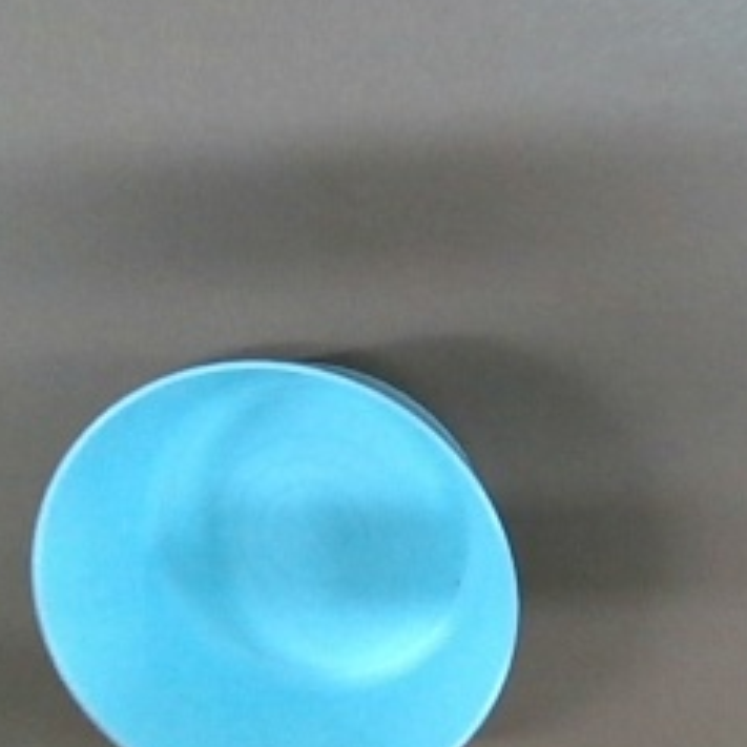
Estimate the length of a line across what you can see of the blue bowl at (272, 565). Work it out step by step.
Real size ≈ 12.0 cm
Edge pixels: (36, 587), (515, 587)
Apparent size = 515 - 36 = 479 px
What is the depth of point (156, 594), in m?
0.338
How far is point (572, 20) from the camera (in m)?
0.301
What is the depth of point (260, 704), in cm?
34.1
